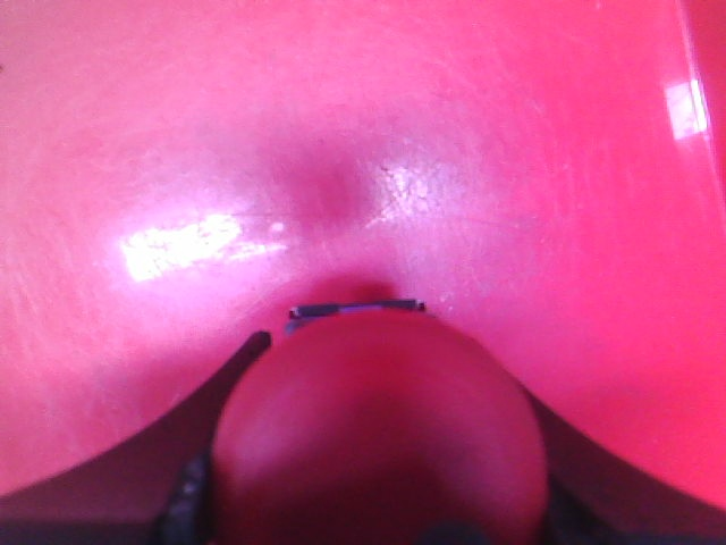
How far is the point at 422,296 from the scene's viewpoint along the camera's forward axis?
0.150 meters

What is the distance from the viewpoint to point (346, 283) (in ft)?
0.487

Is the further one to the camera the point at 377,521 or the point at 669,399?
the point at 669,399

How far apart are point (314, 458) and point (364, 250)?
0.085m

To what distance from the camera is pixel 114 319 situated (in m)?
0.145

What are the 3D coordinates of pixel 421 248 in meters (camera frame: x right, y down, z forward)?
(0.015, 0.000, 0.149)

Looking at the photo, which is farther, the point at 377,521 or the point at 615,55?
the point at 615,55

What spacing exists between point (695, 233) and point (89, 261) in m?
0.162

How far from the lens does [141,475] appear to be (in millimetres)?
67

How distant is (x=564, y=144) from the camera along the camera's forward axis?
0.150 m

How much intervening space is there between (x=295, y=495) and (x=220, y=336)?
8.6cm

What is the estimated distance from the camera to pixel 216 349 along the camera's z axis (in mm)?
147

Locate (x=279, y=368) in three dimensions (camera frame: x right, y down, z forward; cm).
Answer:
(-1.1, 1.6, 7.4)

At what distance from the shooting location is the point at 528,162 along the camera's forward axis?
150 mm

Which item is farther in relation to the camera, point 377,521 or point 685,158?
point 685,158

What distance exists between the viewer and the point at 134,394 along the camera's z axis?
147 mm

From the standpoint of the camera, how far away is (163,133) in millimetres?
143

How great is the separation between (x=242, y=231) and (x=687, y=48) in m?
0.129

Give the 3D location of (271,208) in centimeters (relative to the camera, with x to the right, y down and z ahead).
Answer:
(-2.4, -1.0, 14.6)

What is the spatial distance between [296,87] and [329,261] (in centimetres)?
4.6

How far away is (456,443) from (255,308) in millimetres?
90
